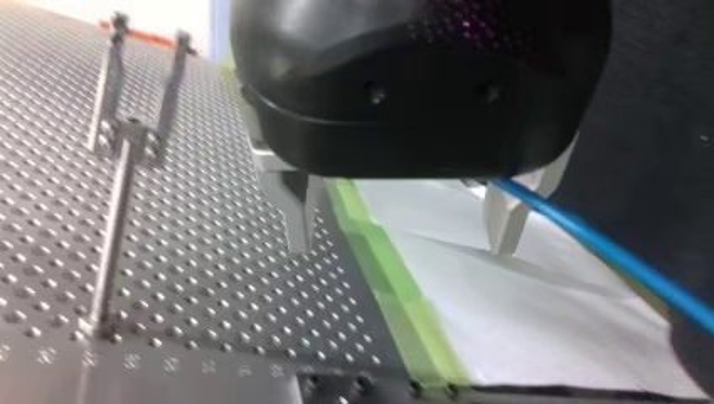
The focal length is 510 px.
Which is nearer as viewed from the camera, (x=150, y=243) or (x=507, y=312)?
(x=150, y=243)

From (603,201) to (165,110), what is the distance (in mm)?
694

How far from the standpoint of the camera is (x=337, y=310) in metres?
0.380

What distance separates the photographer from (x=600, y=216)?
0.769 m

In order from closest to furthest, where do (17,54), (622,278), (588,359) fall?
(588,359), (17,54), (622,278)

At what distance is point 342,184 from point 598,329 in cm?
31.4

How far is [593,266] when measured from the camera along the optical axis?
693 mm

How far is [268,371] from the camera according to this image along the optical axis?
30.3cm

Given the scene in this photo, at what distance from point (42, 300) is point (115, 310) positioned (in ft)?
0.123

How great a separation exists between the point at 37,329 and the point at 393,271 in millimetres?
277

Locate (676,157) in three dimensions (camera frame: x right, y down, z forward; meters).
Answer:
(0.409, -0.079, 0.671)

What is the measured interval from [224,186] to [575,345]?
35.8 centimetres

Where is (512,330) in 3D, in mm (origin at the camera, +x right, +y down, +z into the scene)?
(133, 100, 454)

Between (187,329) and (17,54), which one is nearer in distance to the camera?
(187,329)

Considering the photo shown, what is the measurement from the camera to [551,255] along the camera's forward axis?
0.671m

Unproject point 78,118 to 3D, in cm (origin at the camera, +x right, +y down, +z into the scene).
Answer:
(-27.1, -9.5, 48.9)

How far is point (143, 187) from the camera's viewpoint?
1.402 ft

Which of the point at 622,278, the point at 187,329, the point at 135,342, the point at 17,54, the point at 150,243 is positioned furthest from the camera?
the point at 622,278

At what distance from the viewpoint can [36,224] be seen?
1.118 feet

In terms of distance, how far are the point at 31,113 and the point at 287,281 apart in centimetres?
29.1

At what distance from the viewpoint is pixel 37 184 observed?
1.240 feet

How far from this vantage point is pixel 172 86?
9.02 inches
